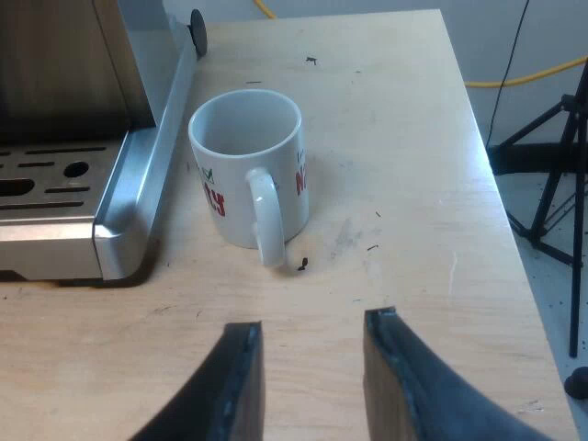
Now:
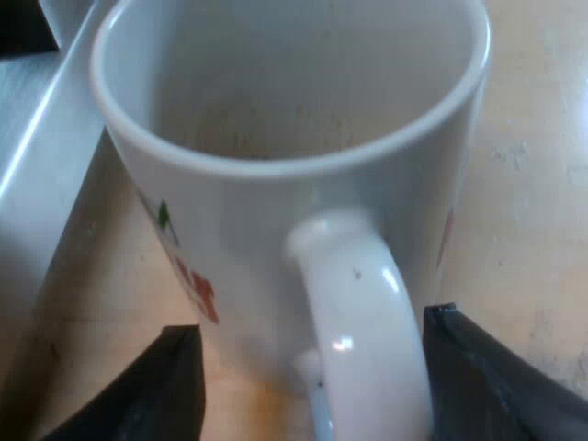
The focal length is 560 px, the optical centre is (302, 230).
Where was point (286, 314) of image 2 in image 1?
[247, 206]
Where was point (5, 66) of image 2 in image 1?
[137, 132]
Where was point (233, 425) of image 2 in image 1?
[230, 260]
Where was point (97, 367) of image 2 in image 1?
[177, 246]
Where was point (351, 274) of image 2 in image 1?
[261, 180]
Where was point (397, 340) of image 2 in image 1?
[271, 195]
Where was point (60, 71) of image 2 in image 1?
[158, 135]
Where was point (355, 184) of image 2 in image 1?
[262, 160]
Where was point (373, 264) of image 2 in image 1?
[266, 179]
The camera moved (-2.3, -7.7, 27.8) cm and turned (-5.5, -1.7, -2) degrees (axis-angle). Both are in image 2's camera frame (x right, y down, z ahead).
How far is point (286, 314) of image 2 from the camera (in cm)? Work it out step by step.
In image 1: (247, 206)
Lens distortion: small
Without the rotation = (247, 206) rotated by (5.5, 1.7, 2) degrees = (265, 150)
Shift in y = 150 − 314 = -164 px
Pixels from centre = 150 − 230 = -80 px
Depth = (focal length × move down − pixels from centre × move ahead) / shift = (560 × (-7.7) − (-80) × 27.8) / (-164) = (-4312 − (-2224)) / (-164) = -2088 / (-164) = 12.7 cm
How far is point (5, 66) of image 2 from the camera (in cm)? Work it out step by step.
In image 1: (137, 132)
Lens distortion: small
Without the rotation = (137, 132) rotated by (5.5, 1.7, 2) degrees = (156, 71)
Shift in x = 156 − 5 = 151 px
Pixels from centre = 156 − 302 = -146 px
Depth = (focal length × move right − pixels from centre × move ahead) / shift = (560 × (-2.3) − (-146) × 27.8) / 151 = (-1288 − (-4058.8)) / 151 = 2770.8 / 151 = 18.3 cm
